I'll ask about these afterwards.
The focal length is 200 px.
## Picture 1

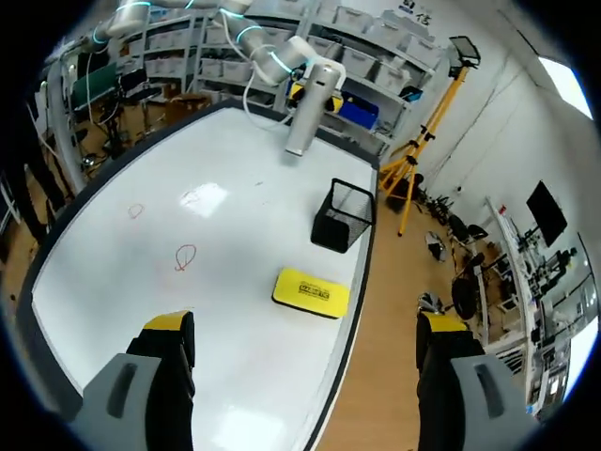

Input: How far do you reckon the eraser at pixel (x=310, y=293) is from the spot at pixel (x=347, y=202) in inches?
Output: 6.9 inches.
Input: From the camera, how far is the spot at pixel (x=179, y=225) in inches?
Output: 11.4 inches.
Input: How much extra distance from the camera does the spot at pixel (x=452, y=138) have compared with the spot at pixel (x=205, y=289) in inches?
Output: 57.3 inches.
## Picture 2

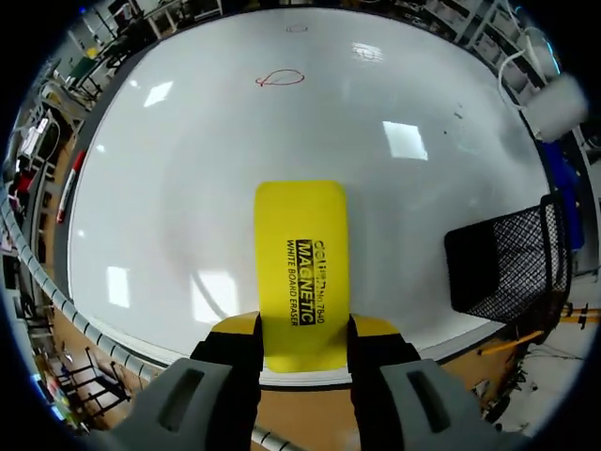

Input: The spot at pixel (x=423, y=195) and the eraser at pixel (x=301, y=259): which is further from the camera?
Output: The spot at pixel (x=423, y=195).
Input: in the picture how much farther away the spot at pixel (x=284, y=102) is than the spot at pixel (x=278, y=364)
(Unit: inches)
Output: 2.7 inches.
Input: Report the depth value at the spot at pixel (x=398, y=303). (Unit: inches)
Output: 5.0 inches.
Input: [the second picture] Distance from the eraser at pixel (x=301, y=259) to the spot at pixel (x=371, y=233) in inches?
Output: 2.6 inches.
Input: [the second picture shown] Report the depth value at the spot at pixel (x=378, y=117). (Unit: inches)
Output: 6.0 inches.
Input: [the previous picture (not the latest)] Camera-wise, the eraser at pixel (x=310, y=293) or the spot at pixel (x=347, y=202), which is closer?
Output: The eraser at pixel (x=310, y=293).
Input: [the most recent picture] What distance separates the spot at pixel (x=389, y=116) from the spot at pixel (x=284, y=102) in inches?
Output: 3.9 inches.
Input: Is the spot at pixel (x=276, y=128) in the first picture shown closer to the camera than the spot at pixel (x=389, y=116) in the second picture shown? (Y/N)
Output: N.
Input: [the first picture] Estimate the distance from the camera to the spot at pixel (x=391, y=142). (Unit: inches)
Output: 64.1 inches.
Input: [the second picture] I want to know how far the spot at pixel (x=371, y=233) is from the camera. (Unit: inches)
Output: 5.3 inches.
